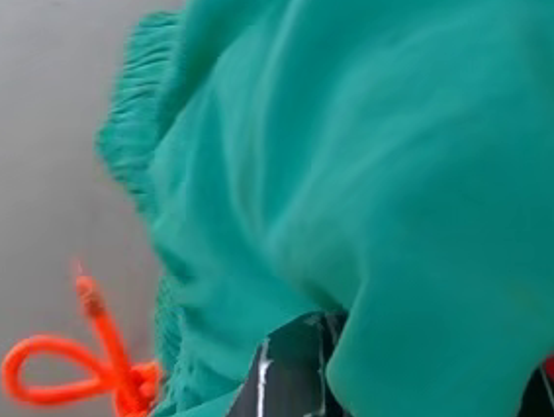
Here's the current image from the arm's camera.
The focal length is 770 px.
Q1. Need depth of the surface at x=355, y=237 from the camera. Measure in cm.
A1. 6.4 centimetres.

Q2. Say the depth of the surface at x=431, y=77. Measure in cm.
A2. 7.0 centimetres.

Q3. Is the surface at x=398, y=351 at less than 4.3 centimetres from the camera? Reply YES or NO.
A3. NO.

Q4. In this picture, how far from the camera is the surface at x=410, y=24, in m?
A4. 0.078 metres.

